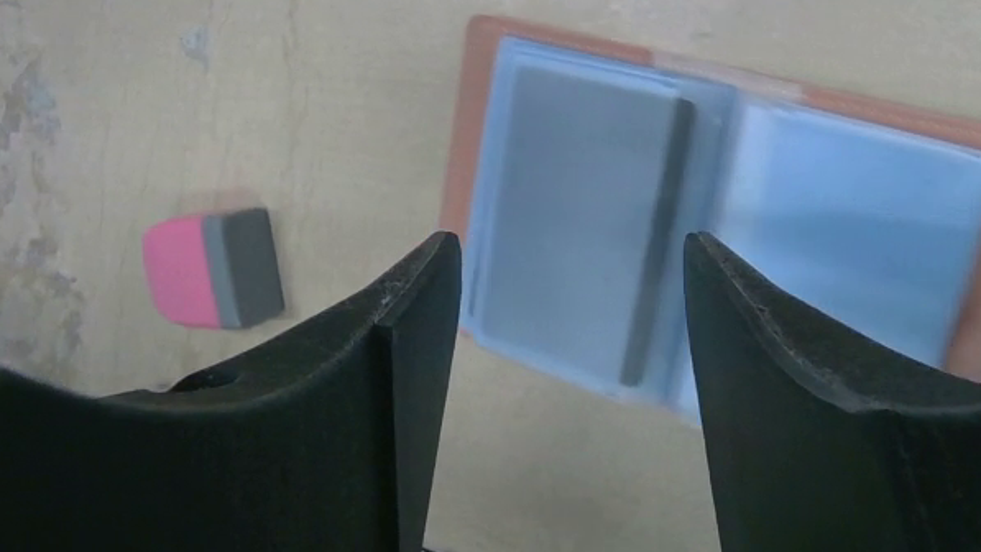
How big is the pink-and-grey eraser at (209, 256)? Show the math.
True size ≈ 4.2 cm
Endpoints: (202, 215), (221, 328)
Size in the image = √((221 − 202)² + (328 − 215)²) = 115 px
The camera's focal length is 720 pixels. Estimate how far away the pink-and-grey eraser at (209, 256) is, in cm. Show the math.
Depth = focal length × true size / size in the image = 720 × 4.2 / 115 = 26.3 cm
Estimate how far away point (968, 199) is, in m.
0.166
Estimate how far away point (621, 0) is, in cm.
20.2
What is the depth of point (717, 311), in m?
0.117
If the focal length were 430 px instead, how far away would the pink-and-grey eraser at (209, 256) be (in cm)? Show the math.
Depth = focal length × true size / size in the image = 430 × 4.2 / 115 = 15.7 cm
